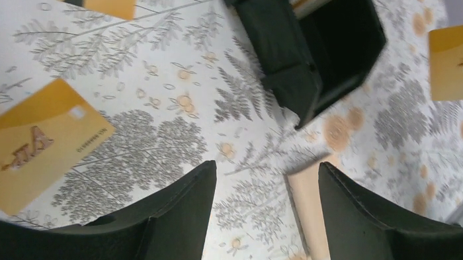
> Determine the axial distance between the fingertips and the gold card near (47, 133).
4.6 centimeters.
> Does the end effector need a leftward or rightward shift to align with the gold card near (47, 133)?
Left.
